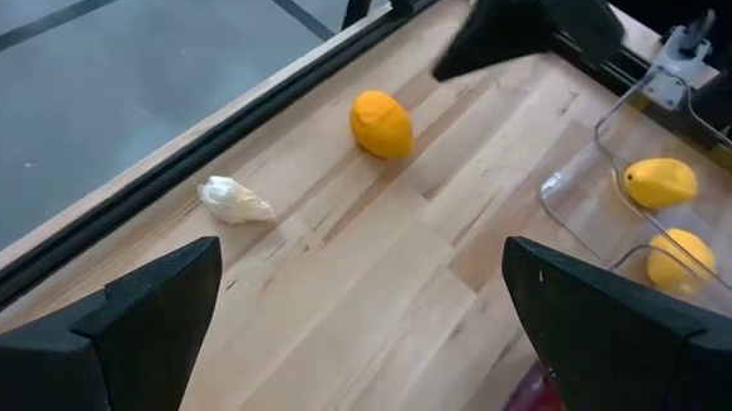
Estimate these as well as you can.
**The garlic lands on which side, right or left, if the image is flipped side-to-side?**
right

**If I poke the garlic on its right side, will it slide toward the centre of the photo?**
no

